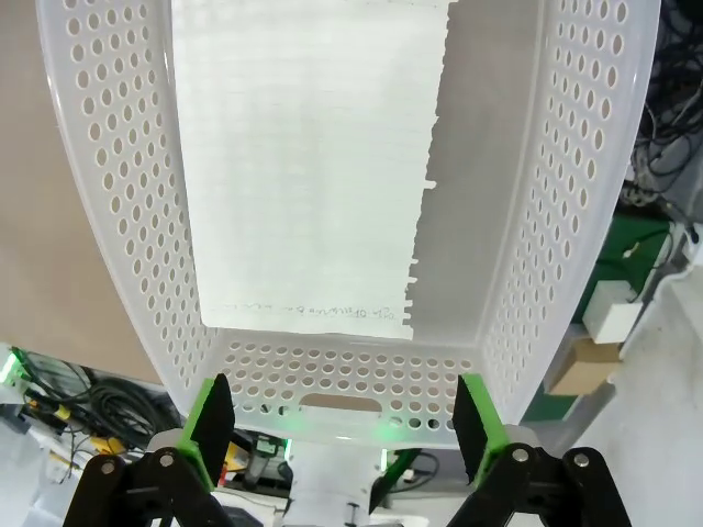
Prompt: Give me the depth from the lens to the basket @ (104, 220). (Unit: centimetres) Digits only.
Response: 15.2

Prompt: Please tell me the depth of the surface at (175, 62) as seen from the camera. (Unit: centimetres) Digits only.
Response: 17.0

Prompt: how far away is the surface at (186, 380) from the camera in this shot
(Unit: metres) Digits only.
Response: 0.236

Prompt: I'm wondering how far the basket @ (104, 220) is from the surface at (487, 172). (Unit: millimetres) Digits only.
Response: 187

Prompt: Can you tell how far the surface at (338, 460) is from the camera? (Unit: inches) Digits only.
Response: 20.1

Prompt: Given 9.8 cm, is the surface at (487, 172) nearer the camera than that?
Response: nope

